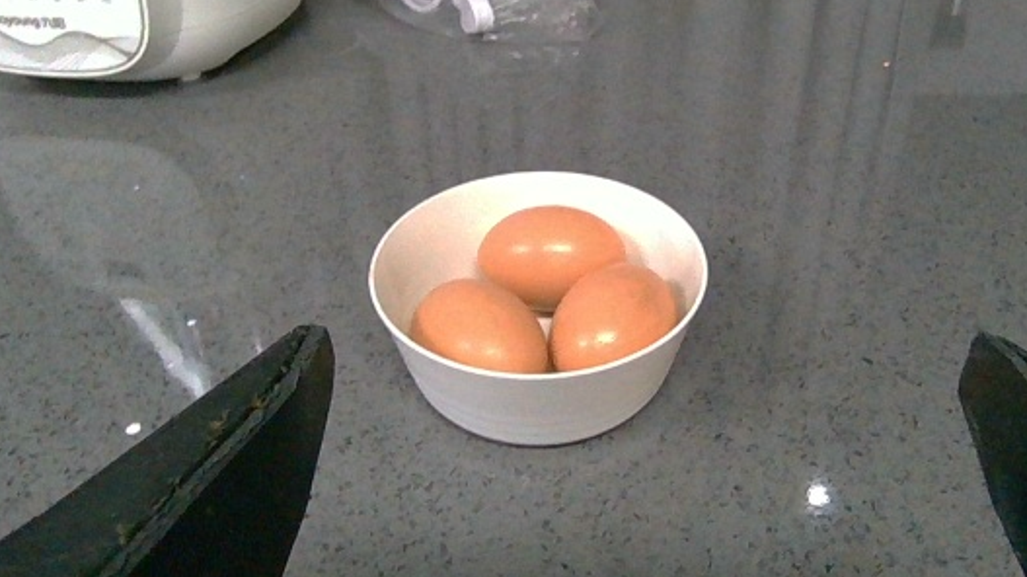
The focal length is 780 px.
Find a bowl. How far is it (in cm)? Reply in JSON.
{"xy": [425, 250], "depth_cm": 29.8}
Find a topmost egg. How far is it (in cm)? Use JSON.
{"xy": [538, 250], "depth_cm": 29.3}
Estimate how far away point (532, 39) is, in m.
0.604
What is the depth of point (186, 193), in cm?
40.3
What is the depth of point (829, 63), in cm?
57.4
